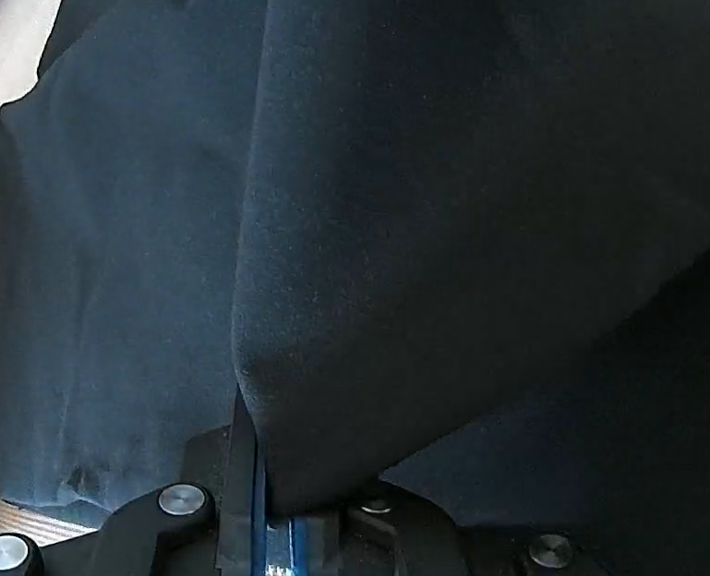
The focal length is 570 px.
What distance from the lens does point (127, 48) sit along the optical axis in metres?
0.164

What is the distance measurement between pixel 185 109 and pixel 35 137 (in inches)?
3.77

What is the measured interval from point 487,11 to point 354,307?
0.052m

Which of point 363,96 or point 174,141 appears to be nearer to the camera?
point 363,96

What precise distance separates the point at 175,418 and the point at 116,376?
31 mm

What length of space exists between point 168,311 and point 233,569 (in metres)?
0.096

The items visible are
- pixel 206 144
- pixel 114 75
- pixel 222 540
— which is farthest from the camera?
pixel 114 75

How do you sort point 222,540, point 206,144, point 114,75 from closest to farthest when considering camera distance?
point 222,540 < point 206,144 < point 114,75

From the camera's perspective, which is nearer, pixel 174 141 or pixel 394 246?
pixel 394 246

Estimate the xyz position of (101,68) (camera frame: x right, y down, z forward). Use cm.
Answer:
(-8.7, -7.6, 17.2)

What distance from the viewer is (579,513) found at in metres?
0.089

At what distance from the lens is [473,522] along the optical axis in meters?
0.101

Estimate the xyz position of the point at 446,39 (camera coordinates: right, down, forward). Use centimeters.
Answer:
(1.5, -3.9, 8.3)

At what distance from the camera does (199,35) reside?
0.146m

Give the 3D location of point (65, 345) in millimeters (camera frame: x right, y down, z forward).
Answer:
(-105, 23, 188)

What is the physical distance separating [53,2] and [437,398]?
0.345 meters

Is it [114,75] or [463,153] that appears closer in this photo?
[463,153]

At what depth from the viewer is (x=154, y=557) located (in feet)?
0.220

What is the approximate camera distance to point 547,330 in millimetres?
86

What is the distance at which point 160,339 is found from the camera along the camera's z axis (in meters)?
0.156

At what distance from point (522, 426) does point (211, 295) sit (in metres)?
0.085

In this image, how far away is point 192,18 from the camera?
14.7 centimetres

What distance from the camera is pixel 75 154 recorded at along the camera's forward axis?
0.597 feet
